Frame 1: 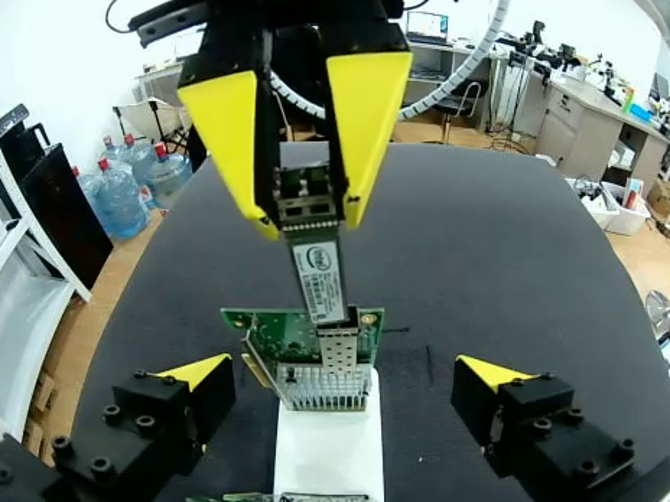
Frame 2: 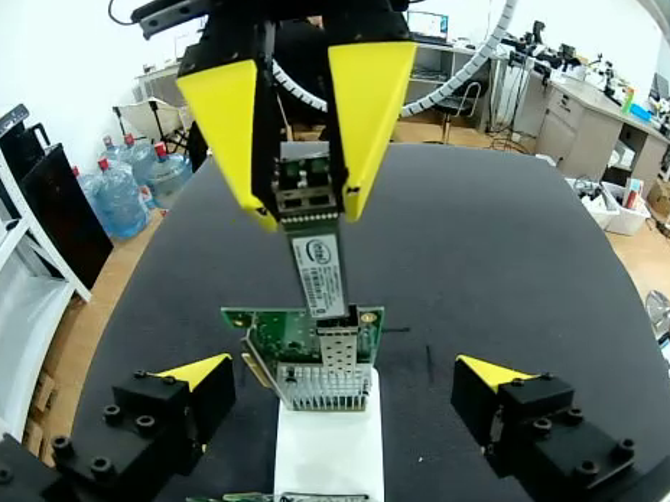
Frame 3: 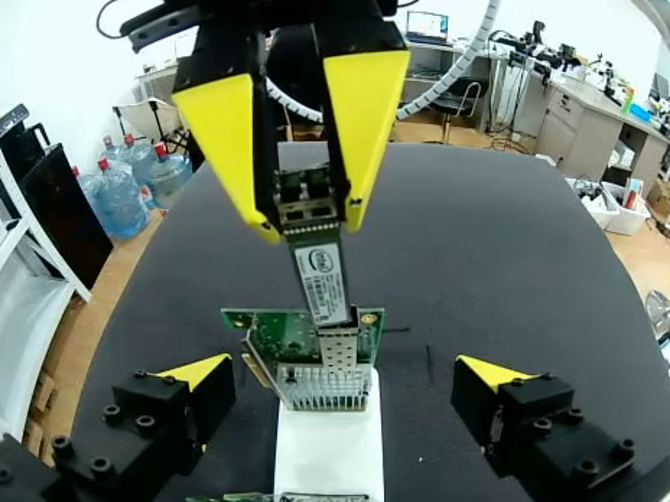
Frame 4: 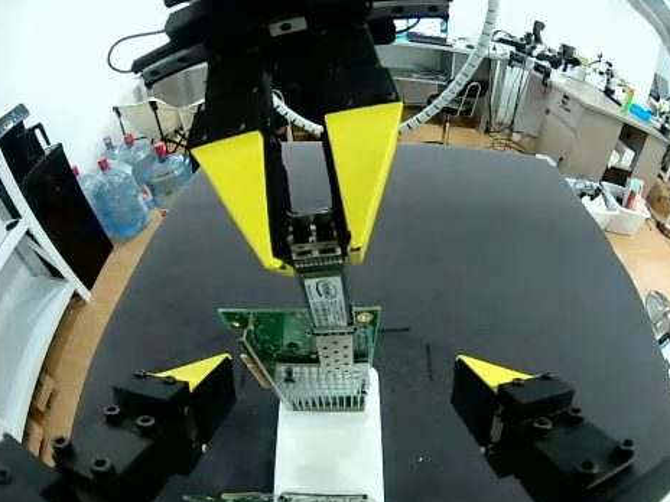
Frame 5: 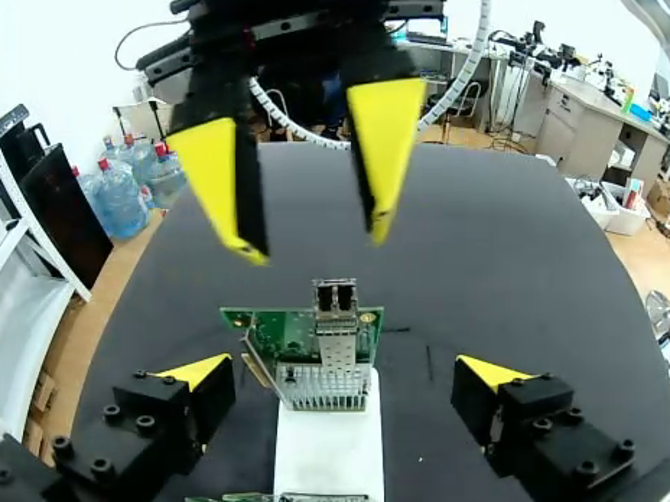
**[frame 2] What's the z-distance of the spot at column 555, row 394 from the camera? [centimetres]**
Around 5.9 cm.

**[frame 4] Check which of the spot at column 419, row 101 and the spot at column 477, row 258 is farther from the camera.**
Probably the spot at column 419, row 101.

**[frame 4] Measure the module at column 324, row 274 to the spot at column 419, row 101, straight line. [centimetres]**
Straight line: 273.3 cm.

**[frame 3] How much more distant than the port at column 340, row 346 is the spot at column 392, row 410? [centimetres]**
Something like 8.5 cm.

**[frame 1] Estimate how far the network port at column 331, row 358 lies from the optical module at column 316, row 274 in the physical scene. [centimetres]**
5.9 cm

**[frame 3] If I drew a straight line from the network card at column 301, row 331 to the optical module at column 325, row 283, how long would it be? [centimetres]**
3.6 cm

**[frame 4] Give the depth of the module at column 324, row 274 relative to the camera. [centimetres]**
About 9.2 cm from the camera.

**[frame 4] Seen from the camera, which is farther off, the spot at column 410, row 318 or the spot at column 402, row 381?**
The spot at column 410, row 318, it's more distant.

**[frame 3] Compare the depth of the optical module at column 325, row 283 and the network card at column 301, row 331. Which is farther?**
Farther: the network card

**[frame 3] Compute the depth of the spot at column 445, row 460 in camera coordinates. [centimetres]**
Looks like 18.3 cm.

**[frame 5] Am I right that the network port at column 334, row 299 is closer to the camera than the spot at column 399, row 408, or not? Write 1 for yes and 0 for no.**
1

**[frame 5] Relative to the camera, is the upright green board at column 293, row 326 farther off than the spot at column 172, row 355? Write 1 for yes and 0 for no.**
0

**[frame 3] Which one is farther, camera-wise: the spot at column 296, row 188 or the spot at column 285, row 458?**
It would be the spot at column 285, row 458.

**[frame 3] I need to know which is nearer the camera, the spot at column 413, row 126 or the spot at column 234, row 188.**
The spot at column 234, row 188 is closest.

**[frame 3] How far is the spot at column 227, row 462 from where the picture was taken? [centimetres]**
I'd say 18.6 cm.

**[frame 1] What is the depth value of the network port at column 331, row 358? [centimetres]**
13.7 cm, roughly.

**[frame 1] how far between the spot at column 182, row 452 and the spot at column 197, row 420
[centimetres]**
Straight line: 1.3 cm.

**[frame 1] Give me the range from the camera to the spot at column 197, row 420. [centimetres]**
7.4 cm.

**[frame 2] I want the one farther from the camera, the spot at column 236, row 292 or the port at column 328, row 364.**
The spot at column 236, row 292 is further.

